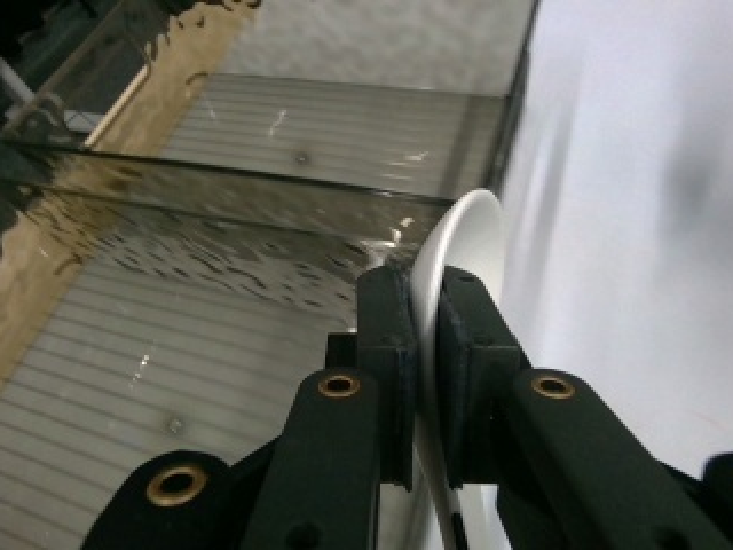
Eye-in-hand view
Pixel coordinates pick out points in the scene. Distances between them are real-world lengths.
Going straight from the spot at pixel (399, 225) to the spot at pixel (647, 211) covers 0.144 m.
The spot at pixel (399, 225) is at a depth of 0.207 m.
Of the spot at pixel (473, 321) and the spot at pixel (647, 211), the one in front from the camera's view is the spot at pixel (473, 321).
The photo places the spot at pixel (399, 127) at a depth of 0.321 m.
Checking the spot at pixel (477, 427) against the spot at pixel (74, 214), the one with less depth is the spot at pixel (477, 427).
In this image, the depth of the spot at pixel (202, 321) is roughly 0.272 m.
